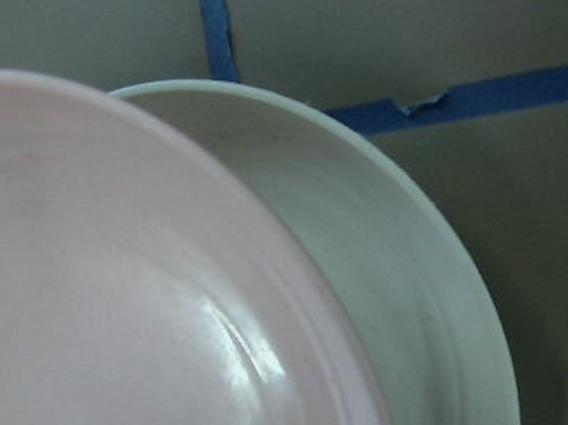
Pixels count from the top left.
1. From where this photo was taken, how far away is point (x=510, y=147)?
19.3 cm
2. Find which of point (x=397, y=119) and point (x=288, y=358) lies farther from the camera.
Point (x=397, y=119)
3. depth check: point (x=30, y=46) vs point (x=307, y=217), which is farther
Point (x=30, y=46)
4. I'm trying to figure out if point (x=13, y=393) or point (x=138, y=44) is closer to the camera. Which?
Point (x=13, y=393)
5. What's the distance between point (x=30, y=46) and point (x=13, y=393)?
12.9 cm
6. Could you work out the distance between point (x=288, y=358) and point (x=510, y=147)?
9.0 cm
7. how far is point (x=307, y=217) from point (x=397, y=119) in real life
4.0 cm
